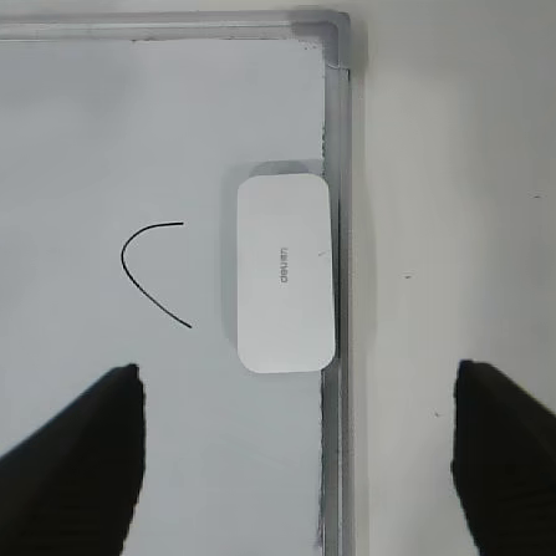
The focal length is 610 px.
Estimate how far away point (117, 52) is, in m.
0.460
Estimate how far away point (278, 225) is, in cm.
41.3
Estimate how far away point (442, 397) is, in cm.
40.4
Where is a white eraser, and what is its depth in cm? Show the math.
Pixel: (286, 286)
Opposite edges: (284, 174), (287, 371)
Apparent span = √((287 − 284)² + (371 − 174)²) = 197 px
Actual span ≈ 13.3 cm
Distance = focal length × actual span ÷ apparent span = 610 × 13.3 ÷ 197 = 41.2 cm
